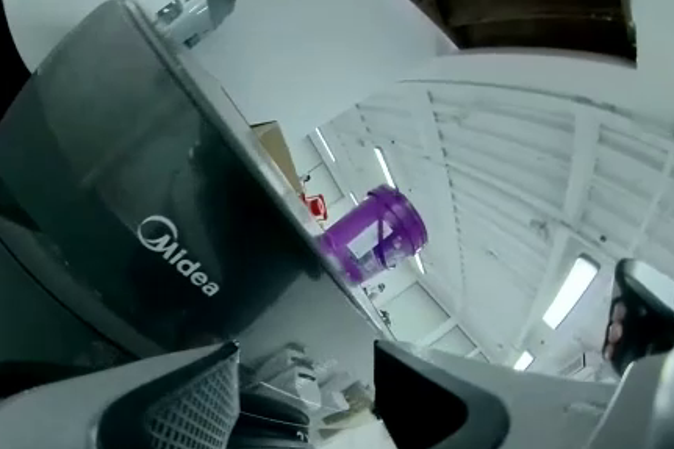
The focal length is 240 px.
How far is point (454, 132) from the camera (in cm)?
233.3
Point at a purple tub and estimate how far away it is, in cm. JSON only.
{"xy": [371, 230], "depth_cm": 43.2}
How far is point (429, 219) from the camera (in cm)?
425.6
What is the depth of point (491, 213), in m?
2.54
